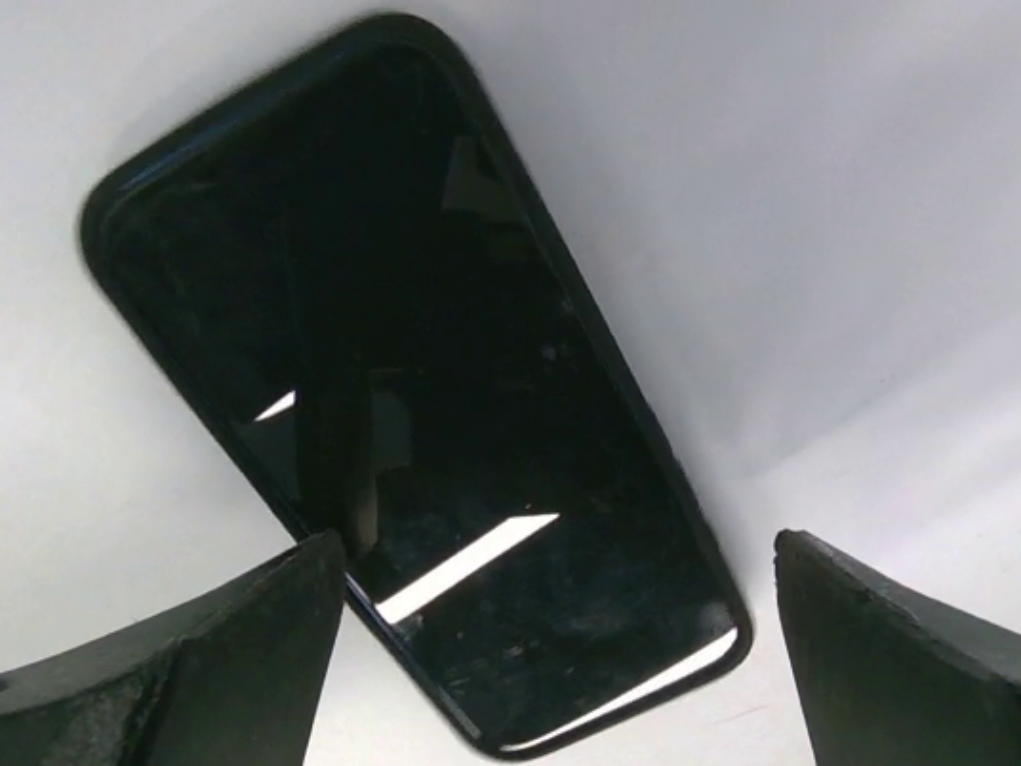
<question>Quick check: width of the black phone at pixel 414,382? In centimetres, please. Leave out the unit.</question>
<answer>7.8</answer>
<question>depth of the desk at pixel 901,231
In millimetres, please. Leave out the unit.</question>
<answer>139</answer>
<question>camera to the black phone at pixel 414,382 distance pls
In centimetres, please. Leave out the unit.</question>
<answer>14.4</answer>
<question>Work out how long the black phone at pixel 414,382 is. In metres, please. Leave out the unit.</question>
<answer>0.157</answer>
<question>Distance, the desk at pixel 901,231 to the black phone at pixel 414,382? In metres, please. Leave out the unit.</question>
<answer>0.097</answer>
